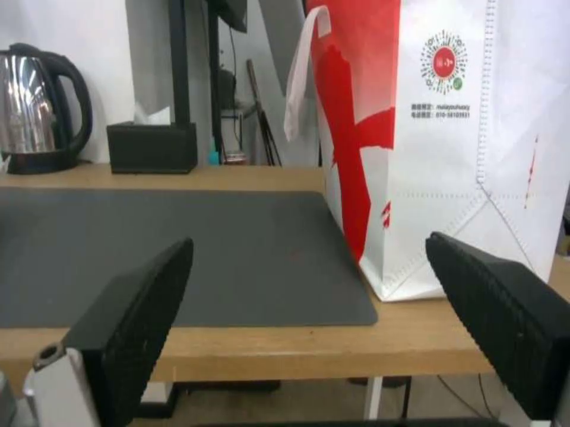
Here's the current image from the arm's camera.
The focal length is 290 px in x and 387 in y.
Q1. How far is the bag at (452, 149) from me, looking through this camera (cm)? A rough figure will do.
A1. About 28 cm

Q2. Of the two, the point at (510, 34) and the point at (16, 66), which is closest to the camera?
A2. The point at (510, 34)

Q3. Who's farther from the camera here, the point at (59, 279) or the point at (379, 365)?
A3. The point at (59, 279)

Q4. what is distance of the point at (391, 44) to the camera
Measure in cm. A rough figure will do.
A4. About 27 cm

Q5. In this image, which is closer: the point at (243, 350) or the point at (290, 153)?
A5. The point at (243, 350)

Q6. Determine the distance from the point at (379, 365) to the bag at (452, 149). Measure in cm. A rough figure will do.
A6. About 17 cm

